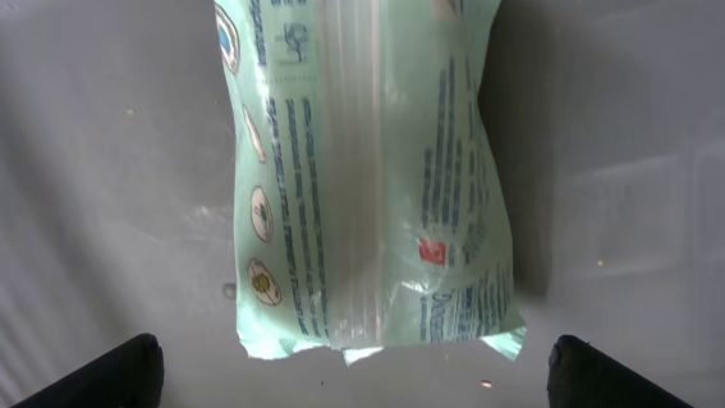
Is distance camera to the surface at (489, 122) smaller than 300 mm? Yes
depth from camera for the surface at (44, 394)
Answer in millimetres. 65 mm
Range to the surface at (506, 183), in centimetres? 11.8 cm
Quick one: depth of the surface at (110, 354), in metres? 0.078 m
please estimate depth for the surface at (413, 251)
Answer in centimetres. 9.3 cm
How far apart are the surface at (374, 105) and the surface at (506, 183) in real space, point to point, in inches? 2.1 in
